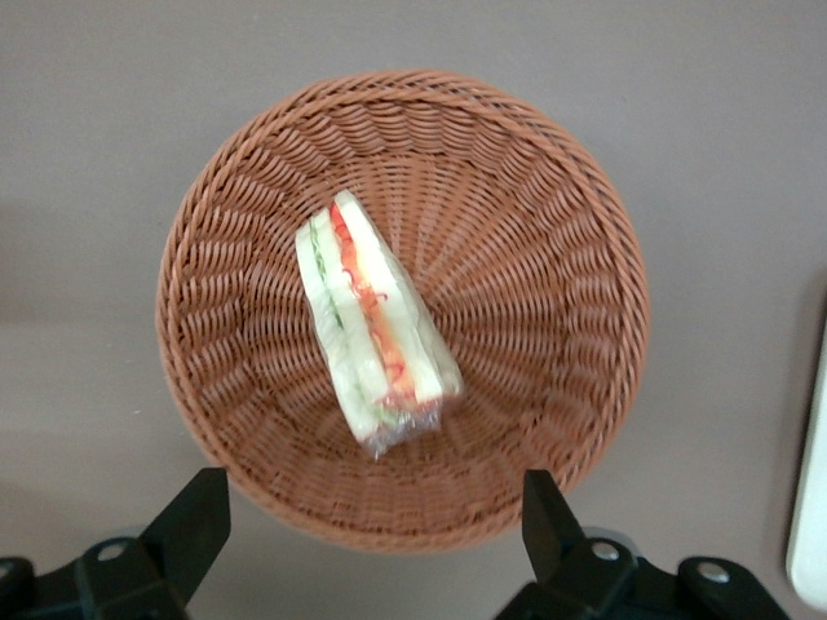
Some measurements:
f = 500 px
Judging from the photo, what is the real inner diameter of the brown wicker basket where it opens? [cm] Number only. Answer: 27.3
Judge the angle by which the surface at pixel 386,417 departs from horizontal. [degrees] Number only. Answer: 11
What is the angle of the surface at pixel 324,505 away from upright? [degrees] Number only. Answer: 34
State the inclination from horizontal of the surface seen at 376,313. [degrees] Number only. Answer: 43
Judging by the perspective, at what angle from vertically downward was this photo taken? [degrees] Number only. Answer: 10
